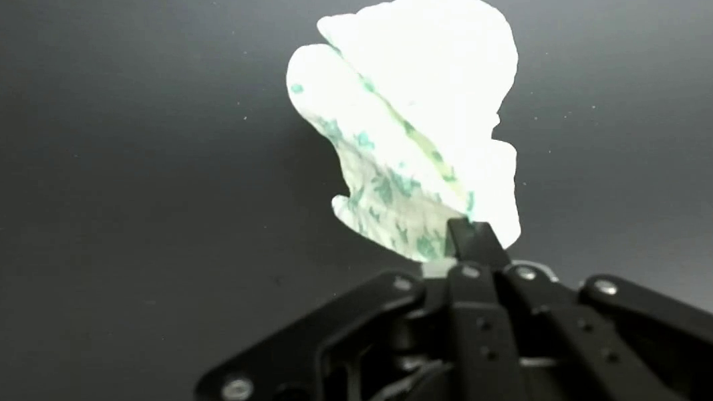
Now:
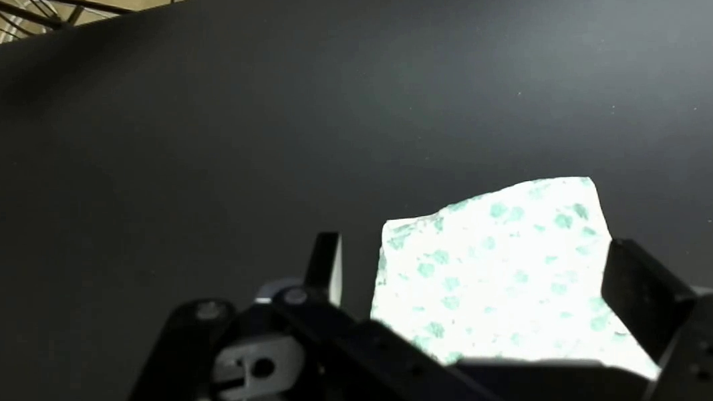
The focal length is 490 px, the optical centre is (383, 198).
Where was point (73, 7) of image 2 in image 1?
out of view
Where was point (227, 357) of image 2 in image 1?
on the gripper
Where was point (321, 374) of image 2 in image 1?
on the gripper
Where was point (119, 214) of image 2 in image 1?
out of view
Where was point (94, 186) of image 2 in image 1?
out of view
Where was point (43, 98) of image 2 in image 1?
out of view
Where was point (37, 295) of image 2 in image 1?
out of view
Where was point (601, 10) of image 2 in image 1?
out of view
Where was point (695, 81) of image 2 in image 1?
out of view
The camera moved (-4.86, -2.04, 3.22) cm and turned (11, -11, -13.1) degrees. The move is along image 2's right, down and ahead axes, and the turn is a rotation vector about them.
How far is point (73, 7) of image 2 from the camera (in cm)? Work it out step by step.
In image 1: out of view, so can't triangulate
Estimated depth ≈ 124.9 cm
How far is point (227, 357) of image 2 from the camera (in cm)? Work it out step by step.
In image 1: it moves with the camera, so can't triangulate
Estimated depth ≈ 10.1 cm
